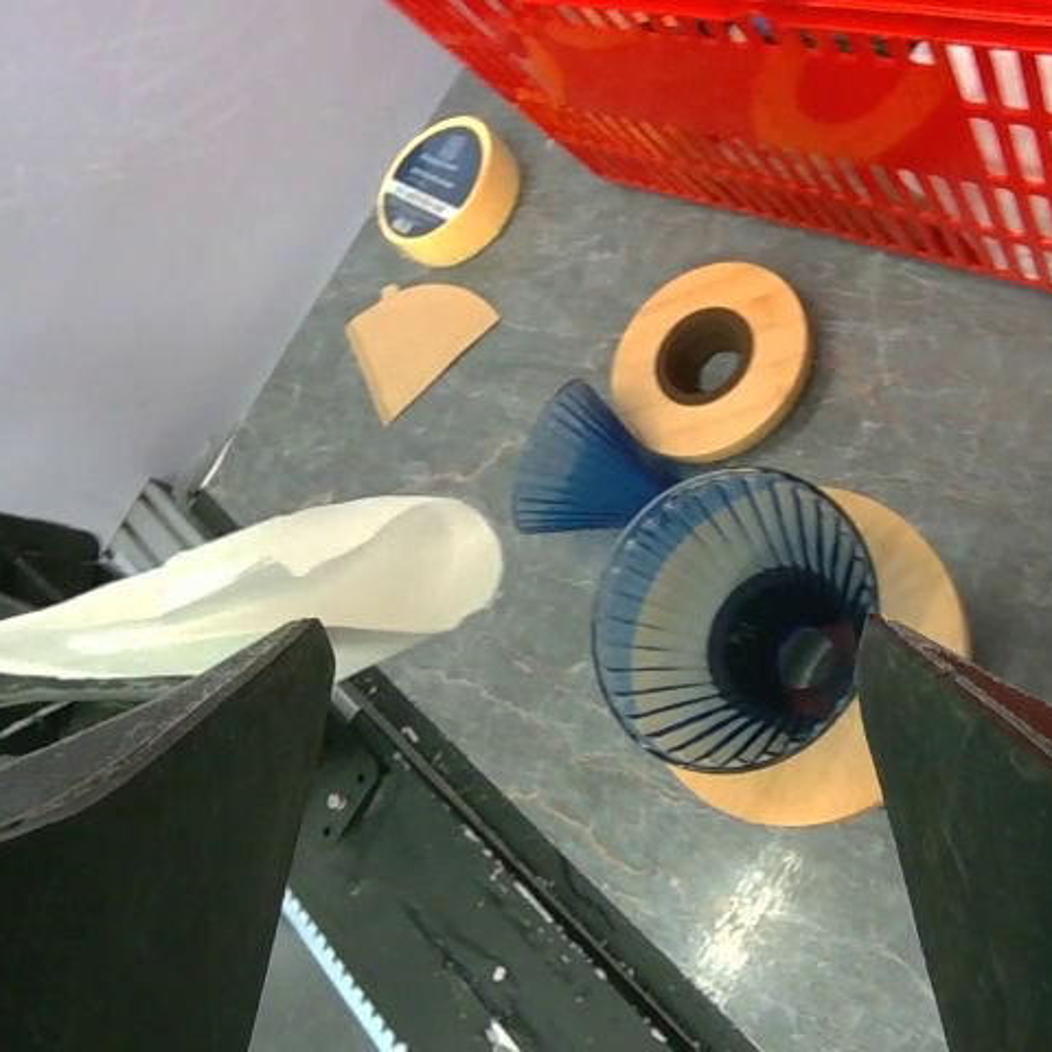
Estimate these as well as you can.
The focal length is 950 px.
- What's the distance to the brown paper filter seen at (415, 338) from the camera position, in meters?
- Approximately 0.706 meters.
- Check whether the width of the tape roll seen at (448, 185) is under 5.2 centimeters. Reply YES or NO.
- NO.
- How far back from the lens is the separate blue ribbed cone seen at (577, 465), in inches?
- Approximately 20.1 inches.
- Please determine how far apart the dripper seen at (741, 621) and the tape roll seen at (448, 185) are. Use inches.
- Approximately 18.4 inches.
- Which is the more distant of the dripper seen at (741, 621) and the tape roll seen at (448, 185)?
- The tape roll.
